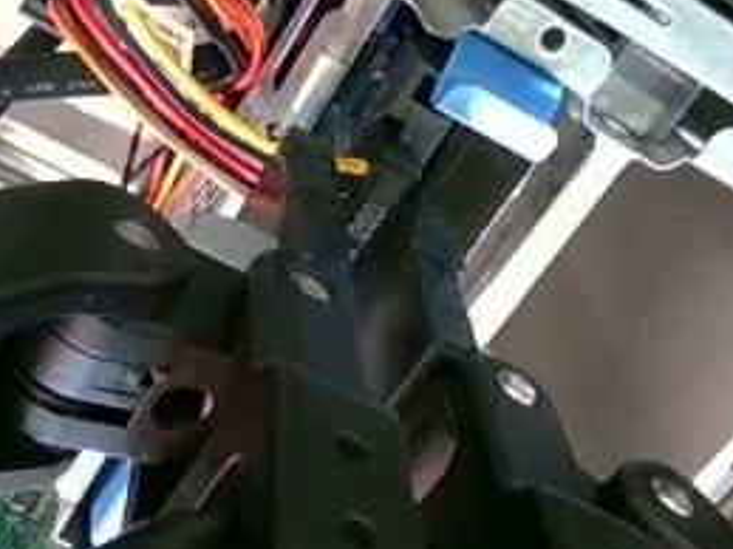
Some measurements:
- If I'm looking through this camera, how far away is pixel (556, 355), in cm? Digits only.
= 27.0
- If I'm looking through this camera, how far away is pixel (624, 258), in cm? Digits only.
= 26.1
- If I'm looking through this camera, how far away is pixel (63, 301), in cm? Digits only.
= 9.9
- If I'm looking through this camera, how far away is pixel (550, 241), in cm? Digits only.
= 16.4
